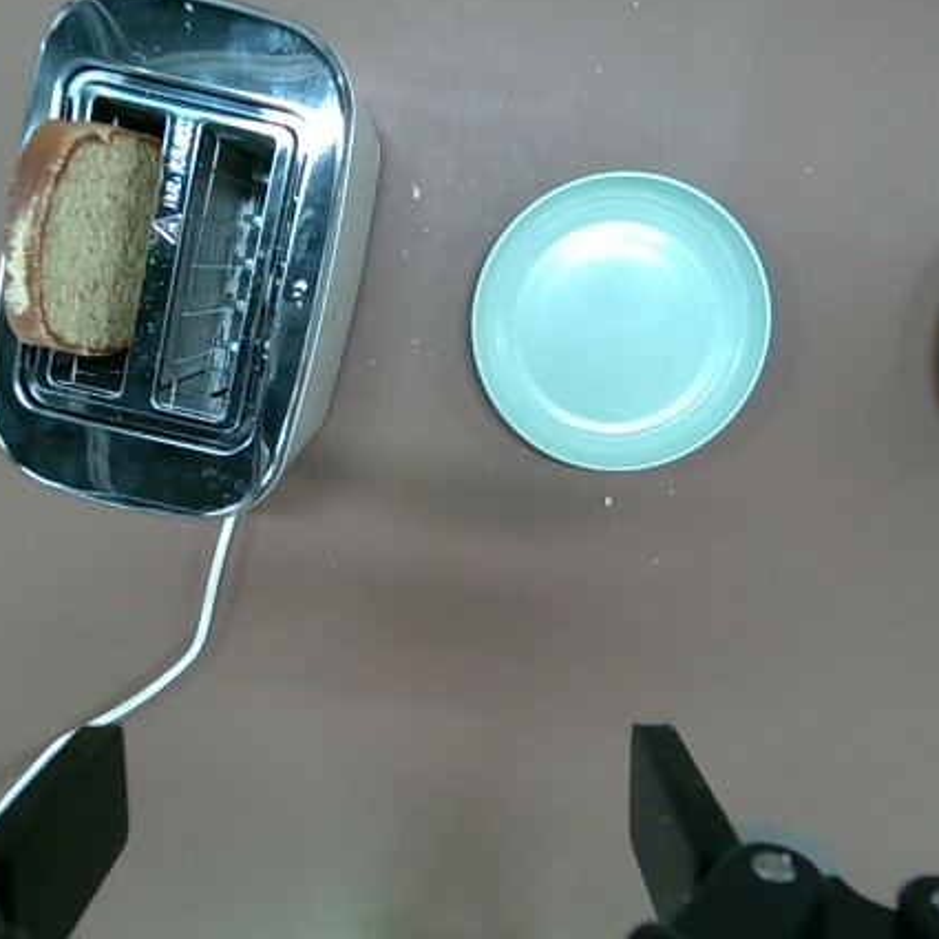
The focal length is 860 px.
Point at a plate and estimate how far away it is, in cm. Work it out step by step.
Position in the image: (621, 303)
Opposite edges: (471, 321), (769, 321)
Apparent span = 769 − 471 = 298 px
Physical span ≈ 19.9 cm
Depth = focal length × physical span / apparent span = 860 × 19.9 / 298 = 57.4 cm
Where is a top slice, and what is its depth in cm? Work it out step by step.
Position in the image: (82, 197)
Opposite edges: (57, 351), (95, 124)
Apparent span = √((95 − 57)² + (351 − 124)²) = 230 px
Physical span ≈ 10.1 cm
Depth = focal length × physical span / apparent span = 860 × 10.1 / 230 = 37.8 cm
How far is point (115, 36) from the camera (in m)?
0.387
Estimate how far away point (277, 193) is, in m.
0.400
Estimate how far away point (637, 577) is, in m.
0.625
